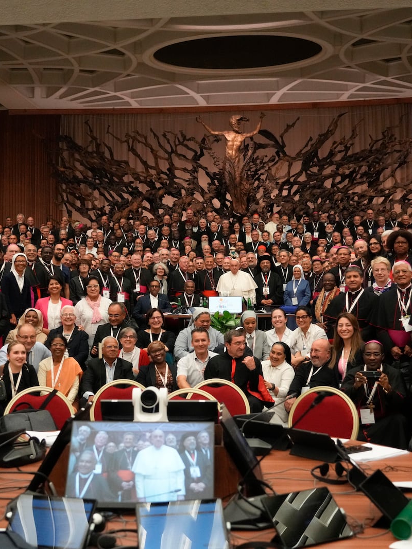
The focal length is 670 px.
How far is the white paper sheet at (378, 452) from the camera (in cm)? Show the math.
Endpoints: (352, 460), (405, 450)
True size ≈ 25.5 cm
Size in pixels = √((405 − 352)² + (460 − 450)²) = 54 px
Depth = focal length × true size / size in pixels = 670 × 25.5 / 54 = 316.4 cm
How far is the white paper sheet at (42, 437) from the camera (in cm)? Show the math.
Endpoints: (25, 432), (59, 431)
True size ≈ 17.6 cm
Size in pixels = √((59 − 25)² + (432 − 431)²) = 34 px
Depth = focal length × true size / size in pixels = 670 × 17.6 / 34 = 346.8 cm
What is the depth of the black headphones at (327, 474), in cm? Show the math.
Endpoints: (311, 474), (347, 473)
True size ≈ 14.7 cm
Size in pixels = √((347 − 311)² + (474 − 473)²) = 36 px
Depth = focal length × true size / size in pixels = 670 × 14.7 / 36 = 273.6 cm
